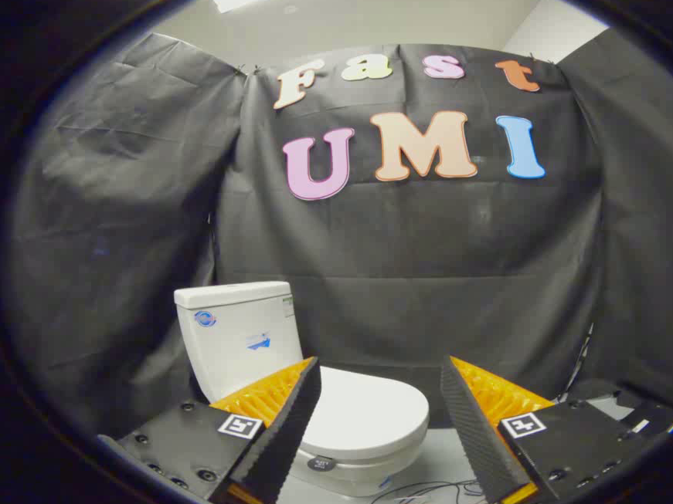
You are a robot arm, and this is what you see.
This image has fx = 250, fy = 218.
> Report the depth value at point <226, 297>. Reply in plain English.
Maybe 58.4 centimeters.
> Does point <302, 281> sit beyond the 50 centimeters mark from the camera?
yep
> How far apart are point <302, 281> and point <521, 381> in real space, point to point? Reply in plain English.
~93.3 centimeters
